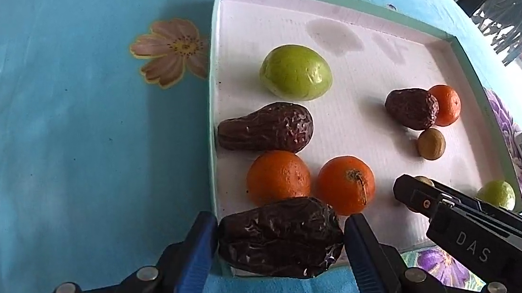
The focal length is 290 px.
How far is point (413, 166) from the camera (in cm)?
22.1
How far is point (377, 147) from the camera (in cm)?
21.6
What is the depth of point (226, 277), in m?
0.145
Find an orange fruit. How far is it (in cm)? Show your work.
Position in the image: (276, 175)
Edge pixels: (246, 182), (308, 169)
Size in the image = √((308 - 246)² + (182 - 169)²) = 63 px
Actual size ≈ 3.4 cm
Distance = focal length × actual size / size in the image = 290 × 3.4 / 63 = 15.7 cm
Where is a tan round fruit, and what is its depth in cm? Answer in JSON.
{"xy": [431, 143], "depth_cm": 21.4}
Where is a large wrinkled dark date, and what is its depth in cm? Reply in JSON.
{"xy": [295, 238], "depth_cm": 11.3}
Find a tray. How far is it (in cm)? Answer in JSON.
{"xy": [376, 51], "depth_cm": 27.5}
